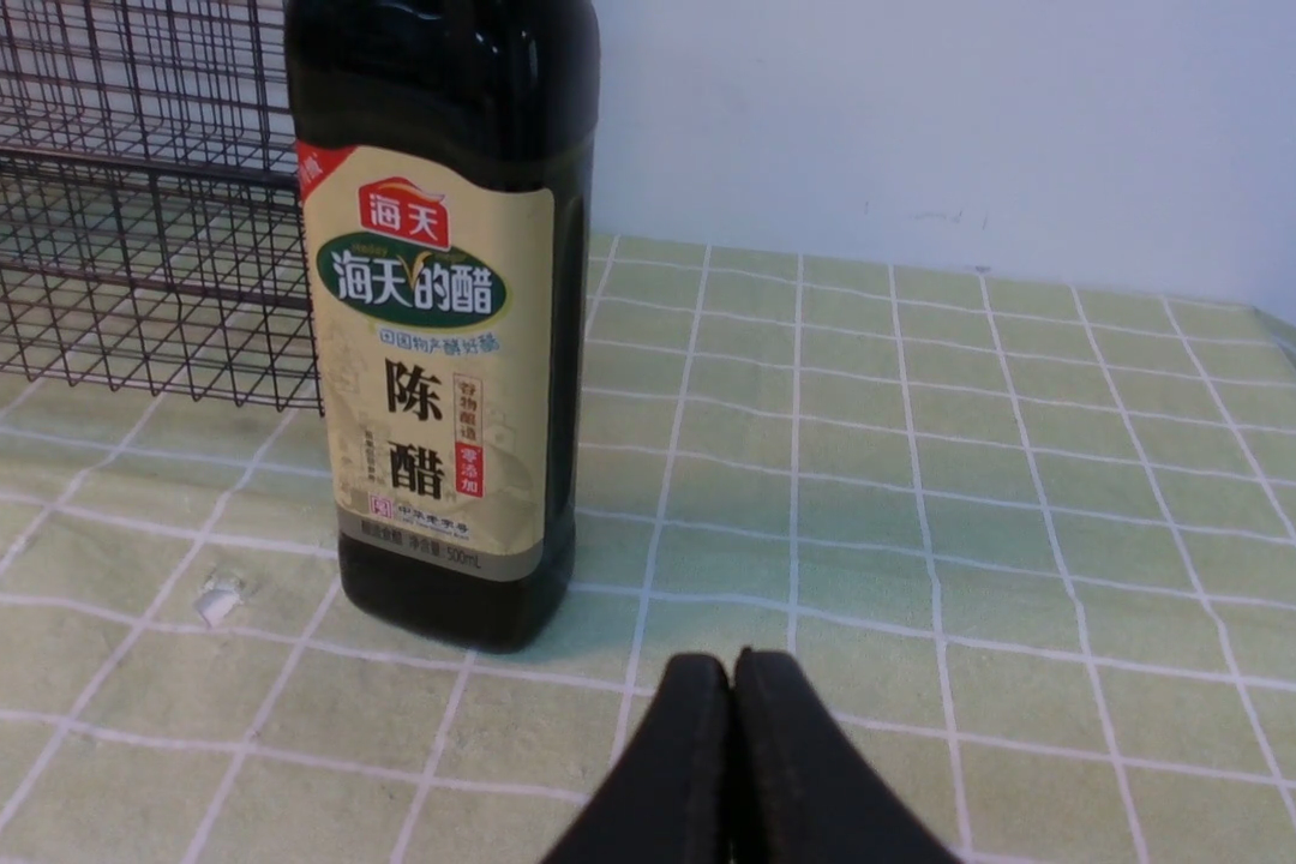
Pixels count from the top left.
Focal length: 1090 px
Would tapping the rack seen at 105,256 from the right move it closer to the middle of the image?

no

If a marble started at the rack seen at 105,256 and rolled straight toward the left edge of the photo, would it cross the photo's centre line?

no

